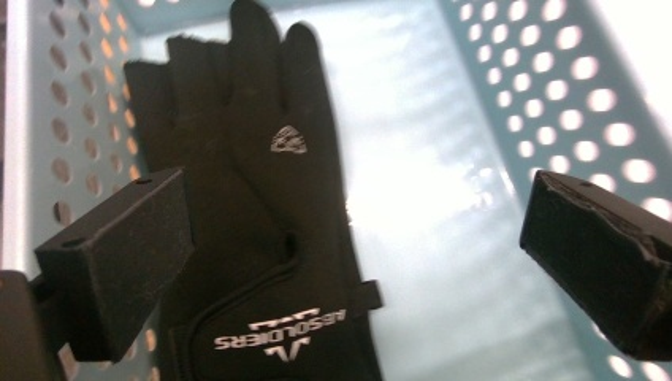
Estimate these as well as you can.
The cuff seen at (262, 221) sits 14 centimetres from the camera.
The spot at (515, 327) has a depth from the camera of 17 centimetres.
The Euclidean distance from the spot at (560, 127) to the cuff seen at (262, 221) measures 14 centimetres.
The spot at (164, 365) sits 13 centimetres from the camera.
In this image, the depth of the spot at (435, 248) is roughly 18 centimetres.
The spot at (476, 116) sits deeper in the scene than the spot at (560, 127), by 5 centimetres.
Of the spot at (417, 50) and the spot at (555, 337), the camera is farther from the spot at (417, 50).
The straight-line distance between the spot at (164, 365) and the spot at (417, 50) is 21 centimetres.
